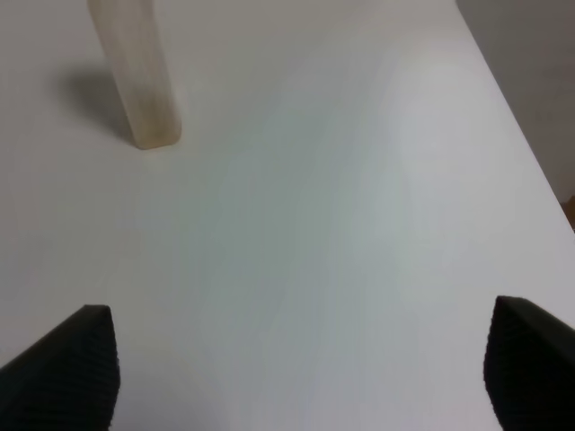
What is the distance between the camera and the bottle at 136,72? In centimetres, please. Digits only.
37.1
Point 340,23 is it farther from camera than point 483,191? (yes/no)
yes
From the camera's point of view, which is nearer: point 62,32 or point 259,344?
point 259,344
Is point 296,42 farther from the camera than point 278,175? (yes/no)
yes
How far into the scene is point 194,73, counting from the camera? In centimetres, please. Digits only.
47.9
